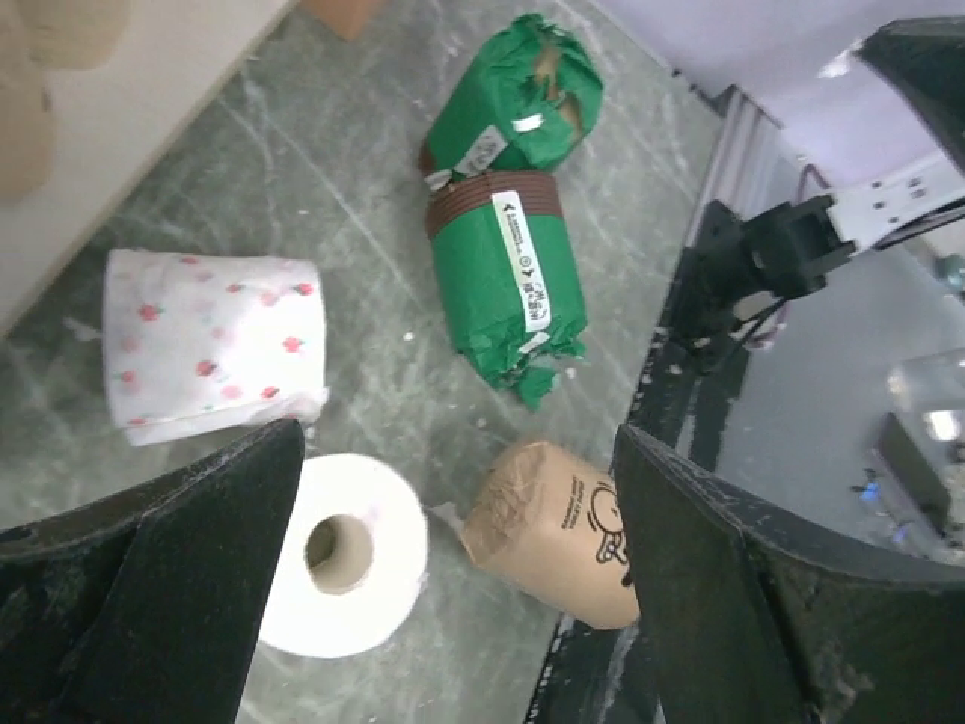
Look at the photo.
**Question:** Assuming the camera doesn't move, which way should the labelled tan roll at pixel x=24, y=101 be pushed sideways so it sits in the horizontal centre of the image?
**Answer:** right

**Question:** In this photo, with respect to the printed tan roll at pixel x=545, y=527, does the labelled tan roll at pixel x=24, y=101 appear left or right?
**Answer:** left

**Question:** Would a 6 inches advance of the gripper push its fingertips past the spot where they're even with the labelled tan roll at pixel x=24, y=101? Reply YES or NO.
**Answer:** NO

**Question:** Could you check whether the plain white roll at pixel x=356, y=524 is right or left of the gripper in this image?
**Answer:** left

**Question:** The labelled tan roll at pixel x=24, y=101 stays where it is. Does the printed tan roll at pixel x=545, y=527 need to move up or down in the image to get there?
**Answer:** up

